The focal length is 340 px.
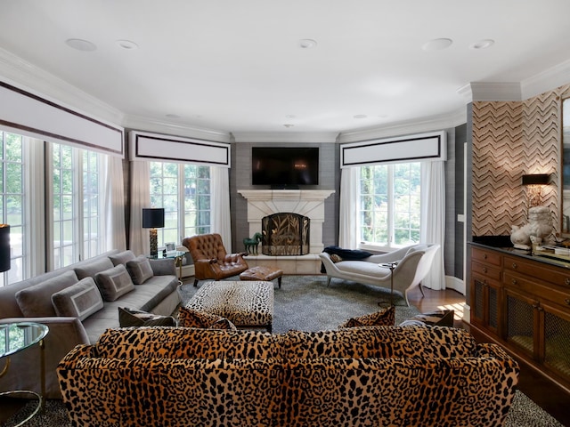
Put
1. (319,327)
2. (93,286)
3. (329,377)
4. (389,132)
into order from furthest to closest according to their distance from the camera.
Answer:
(389,132)
(319,327)
(93,286)
(329,377)

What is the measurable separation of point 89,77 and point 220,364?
3458mm

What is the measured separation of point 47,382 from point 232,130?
4.76 meters

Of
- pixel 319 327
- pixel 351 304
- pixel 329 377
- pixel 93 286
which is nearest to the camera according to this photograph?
pixel 329 377

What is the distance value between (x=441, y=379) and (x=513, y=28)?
2536mm

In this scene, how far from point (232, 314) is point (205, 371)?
1.81 meters

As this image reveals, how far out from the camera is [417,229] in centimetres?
569

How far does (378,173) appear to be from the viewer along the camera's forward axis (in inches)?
243

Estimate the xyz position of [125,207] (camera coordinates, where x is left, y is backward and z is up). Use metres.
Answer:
(2.45, -5.13, 0.09)

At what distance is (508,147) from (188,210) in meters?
4.83

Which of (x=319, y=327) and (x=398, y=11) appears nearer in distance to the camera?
(x=398, y=11)

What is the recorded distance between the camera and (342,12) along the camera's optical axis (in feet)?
7.34

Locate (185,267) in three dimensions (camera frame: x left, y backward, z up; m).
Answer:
(1.73, -5.84, -0.94)

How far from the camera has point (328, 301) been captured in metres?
4.55

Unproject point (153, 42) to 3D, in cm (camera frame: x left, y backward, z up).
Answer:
(105, -267, 136)

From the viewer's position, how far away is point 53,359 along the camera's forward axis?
90.0 inches

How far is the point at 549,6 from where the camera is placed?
215cm

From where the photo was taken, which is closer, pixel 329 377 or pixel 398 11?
pixel 329 377

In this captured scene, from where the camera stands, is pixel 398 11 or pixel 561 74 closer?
pixel 398 11

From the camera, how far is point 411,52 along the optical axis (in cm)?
287

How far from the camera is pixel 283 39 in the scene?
2627mm

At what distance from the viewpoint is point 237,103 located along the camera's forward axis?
14.5 ft

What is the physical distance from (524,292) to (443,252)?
2421mm
